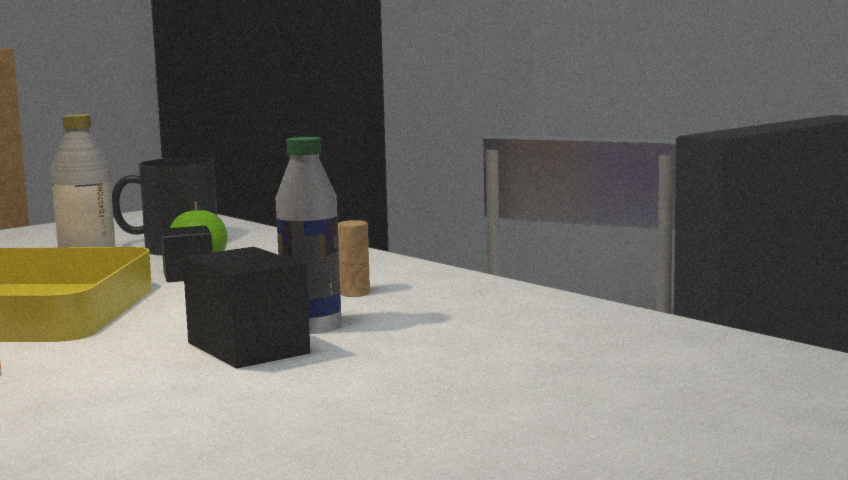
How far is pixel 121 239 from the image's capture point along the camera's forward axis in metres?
1.542

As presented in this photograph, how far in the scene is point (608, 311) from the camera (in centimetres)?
111.5

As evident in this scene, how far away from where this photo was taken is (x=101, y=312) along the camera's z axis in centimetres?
110.0

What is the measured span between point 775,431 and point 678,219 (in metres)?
1.328

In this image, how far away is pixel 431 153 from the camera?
15.655 ft

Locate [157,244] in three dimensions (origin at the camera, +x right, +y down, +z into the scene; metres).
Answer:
(-0.321, 0.005, 1.430)

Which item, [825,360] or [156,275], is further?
[156,275]

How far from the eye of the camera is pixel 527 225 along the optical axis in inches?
182.58

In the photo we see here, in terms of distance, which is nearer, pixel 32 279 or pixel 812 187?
pixel 32 279

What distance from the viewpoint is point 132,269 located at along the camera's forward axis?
118.7cm

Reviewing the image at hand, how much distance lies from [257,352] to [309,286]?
10.2 cm

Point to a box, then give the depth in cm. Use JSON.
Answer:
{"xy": [247, 305], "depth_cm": 96.2}

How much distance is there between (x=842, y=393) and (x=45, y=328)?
671mm

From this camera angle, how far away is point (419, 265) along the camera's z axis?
133.8cm

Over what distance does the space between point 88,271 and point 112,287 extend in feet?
0.514

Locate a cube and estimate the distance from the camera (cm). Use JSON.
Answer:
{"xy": [182, 246], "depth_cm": 128.1}

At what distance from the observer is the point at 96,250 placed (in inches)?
49.89

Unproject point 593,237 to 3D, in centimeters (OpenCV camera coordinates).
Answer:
(64.5, -1.0, 452.2)

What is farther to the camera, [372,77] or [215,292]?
[372,77]
